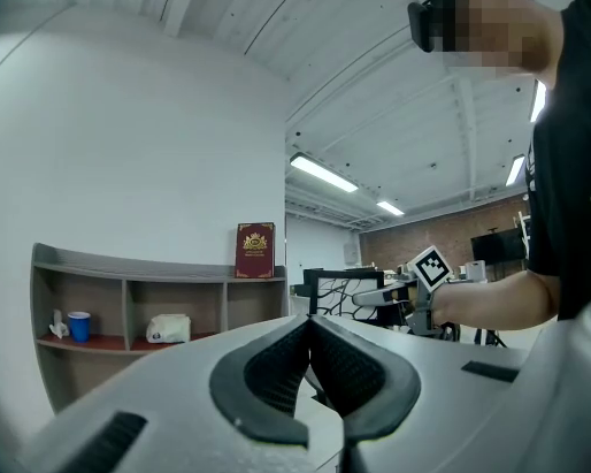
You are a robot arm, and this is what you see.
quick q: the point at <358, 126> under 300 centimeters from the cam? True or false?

True

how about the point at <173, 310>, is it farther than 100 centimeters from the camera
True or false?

False

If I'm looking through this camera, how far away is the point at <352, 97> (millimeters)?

About 1458 millimeters

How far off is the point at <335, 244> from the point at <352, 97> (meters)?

About 3.882 meters

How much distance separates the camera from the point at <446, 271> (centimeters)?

About 25.1 centimeters

